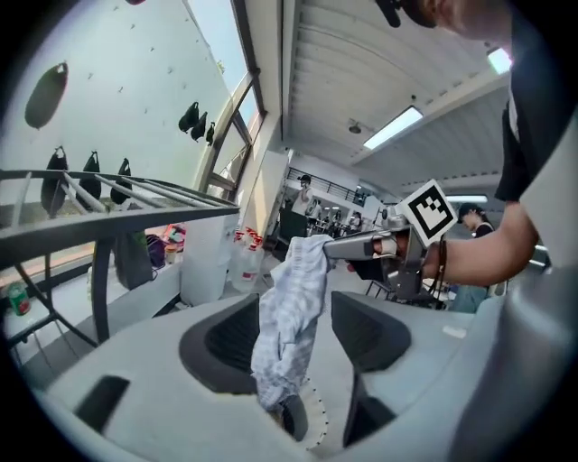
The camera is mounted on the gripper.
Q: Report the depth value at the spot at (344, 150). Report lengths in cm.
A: 307.1 centimeters
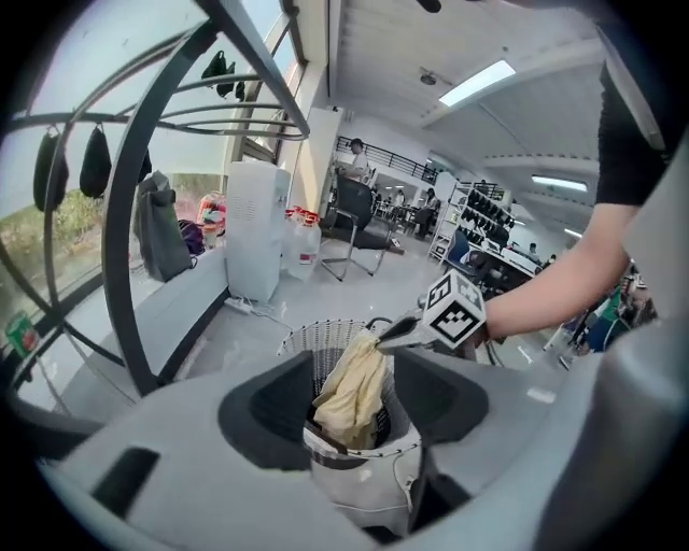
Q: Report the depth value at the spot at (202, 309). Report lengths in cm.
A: 67.0 centimeters
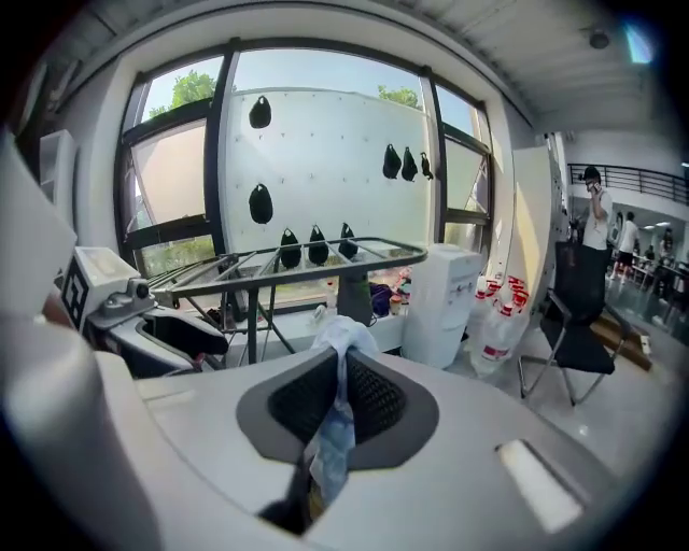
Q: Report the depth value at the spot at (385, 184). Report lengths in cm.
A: 113.9 centimeters
